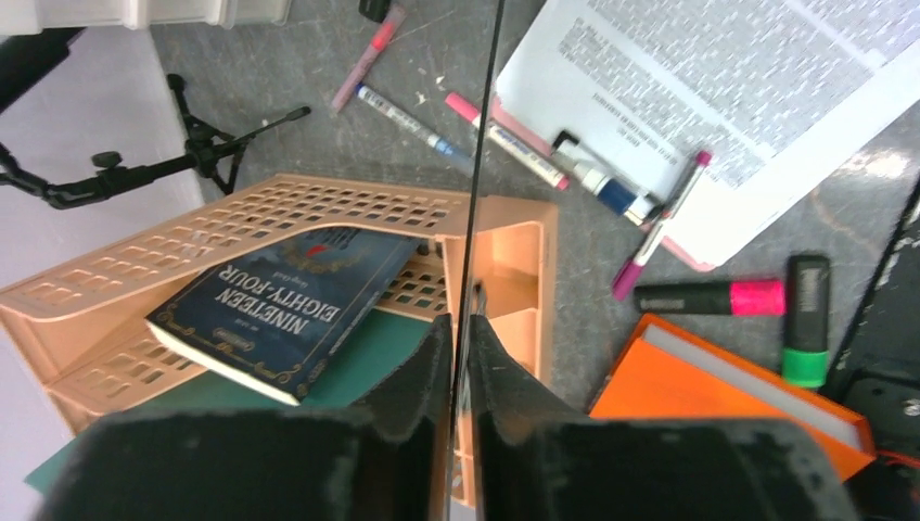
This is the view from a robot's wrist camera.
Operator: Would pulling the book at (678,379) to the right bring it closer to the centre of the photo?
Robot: no
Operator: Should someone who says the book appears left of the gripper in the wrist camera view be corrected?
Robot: yes
